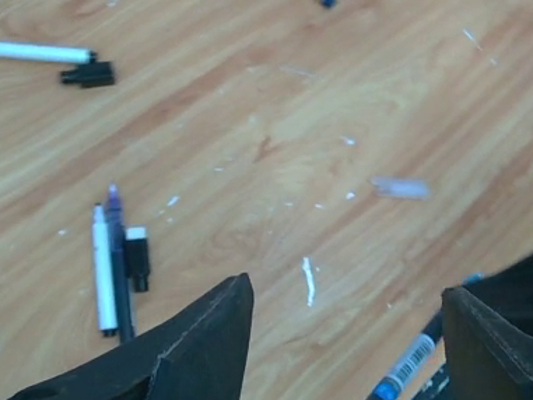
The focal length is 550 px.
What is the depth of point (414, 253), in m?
0.411
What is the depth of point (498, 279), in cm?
25.5
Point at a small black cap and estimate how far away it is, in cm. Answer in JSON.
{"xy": [94, 74], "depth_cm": 35.8}
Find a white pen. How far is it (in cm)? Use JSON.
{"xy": [101, 225], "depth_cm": 34.2}
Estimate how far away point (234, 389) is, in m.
0.129
